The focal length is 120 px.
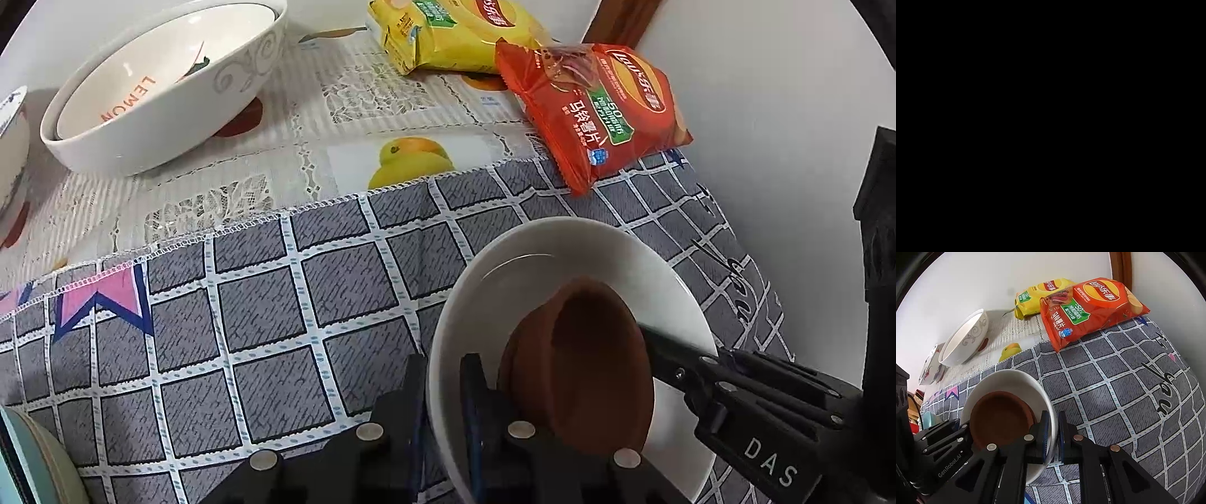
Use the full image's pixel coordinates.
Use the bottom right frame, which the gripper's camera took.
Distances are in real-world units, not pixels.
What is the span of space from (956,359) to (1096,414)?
12.34 inches

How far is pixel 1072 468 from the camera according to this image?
0.326ft

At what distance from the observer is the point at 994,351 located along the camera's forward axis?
23.2 cm

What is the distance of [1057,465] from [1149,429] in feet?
0.352

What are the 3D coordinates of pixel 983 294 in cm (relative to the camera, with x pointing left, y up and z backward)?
(22.0, 28.1, -24.8)

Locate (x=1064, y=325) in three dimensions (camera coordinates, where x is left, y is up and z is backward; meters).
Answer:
(-0.015, 0.083, -0.153)

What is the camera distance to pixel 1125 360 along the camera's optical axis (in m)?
0.148

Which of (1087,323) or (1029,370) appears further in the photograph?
(1029,370)

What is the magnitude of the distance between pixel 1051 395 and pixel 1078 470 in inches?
3.84

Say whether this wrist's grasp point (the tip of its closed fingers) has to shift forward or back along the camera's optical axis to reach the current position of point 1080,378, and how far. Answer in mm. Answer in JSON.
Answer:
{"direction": "forward", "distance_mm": 24}

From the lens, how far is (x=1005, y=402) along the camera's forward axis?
112 millimetres

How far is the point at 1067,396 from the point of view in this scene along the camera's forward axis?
147mm

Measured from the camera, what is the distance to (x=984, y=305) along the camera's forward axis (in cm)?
28.0

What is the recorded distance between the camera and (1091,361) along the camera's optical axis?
16.2 centimetres

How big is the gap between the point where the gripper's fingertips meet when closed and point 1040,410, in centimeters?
2.5

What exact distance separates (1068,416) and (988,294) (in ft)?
1.335

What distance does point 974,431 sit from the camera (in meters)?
0.099

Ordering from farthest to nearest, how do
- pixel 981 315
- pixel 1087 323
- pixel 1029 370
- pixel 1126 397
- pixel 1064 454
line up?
pixel 981 315, pixel 1029 370, pixel 1087 323, pixel 1126 397, pixel 1064 454

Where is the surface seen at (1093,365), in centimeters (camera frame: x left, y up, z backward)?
(-5.5, 2.6, -15.9)

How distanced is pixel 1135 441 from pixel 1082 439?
69 mm

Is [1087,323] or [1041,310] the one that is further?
[1041,310]

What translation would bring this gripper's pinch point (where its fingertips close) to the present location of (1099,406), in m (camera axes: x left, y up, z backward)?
(-0.053, 0.010, -0.002)

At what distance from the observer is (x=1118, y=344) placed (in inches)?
6.44

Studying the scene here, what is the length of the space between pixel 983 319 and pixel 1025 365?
0.617ft

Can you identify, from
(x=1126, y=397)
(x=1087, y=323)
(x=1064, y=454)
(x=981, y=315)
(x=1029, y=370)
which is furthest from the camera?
(x=981, y=315)

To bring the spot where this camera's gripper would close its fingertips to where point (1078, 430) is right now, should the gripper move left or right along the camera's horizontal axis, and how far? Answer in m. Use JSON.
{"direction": "right", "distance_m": 0.027}

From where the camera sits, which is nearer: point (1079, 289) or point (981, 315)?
point (1079, 289)
